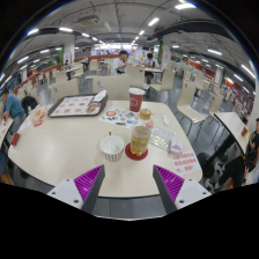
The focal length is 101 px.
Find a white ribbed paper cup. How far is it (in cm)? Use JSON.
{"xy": [111, 147], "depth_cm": 37.0}
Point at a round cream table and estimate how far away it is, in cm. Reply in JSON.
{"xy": [52, 145], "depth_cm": 35.3}
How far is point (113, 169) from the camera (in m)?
0.32
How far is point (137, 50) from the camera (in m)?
5.54
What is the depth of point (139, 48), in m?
5.43
